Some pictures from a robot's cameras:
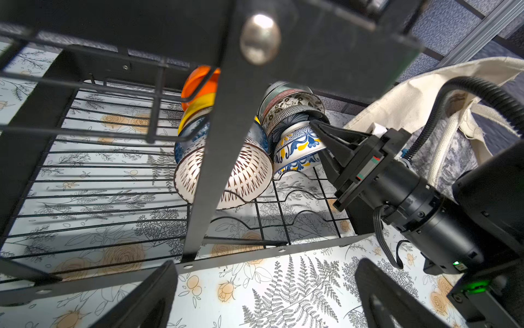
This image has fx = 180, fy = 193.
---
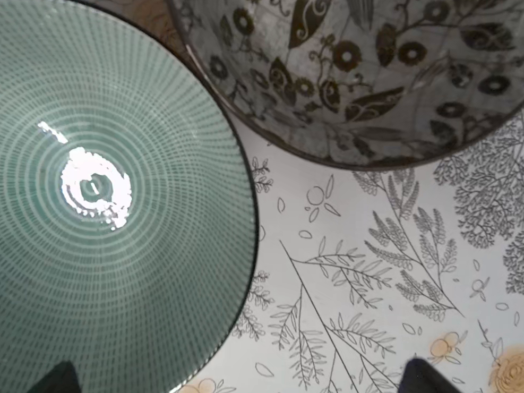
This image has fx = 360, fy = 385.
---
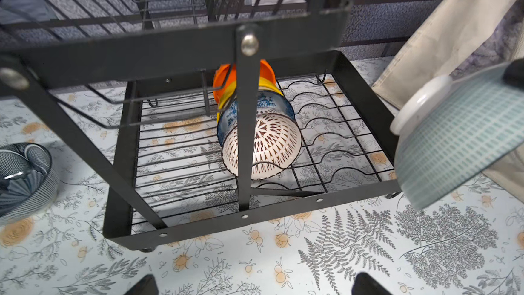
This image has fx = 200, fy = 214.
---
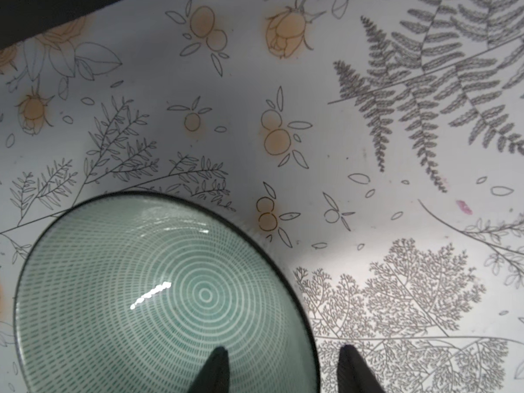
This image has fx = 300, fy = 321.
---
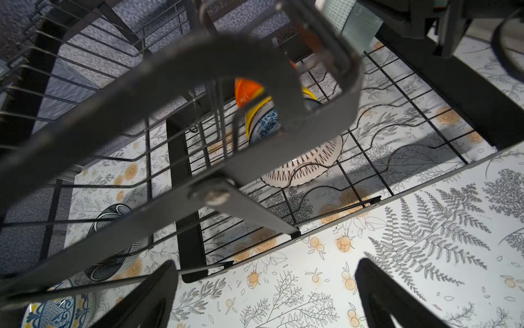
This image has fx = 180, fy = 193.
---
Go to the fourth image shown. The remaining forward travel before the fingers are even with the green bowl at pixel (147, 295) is 5cm.
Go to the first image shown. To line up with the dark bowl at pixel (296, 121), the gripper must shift right.
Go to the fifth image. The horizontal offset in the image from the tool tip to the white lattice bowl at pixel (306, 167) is 6cm right.
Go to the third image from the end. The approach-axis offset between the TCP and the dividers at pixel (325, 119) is 33cm.
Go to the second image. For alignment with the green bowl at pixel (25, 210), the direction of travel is left.
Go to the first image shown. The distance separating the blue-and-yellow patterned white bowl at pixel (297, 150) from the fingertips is 16cm.
